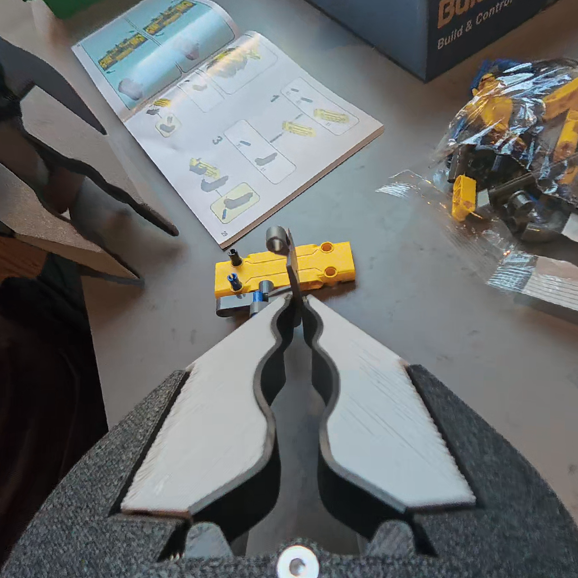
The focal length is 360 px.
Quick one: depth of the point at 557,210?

160 mm

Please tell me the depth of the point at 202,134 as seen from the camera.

285 mm

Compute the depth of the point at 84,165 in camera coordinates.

219 mm

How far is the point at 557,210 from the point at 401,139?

101 mm

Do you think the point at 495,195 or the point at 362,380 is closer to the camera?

The point at 362,380

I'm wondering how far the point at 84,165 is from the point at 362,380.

207 mm

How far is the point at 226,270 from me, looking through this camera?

195 mm

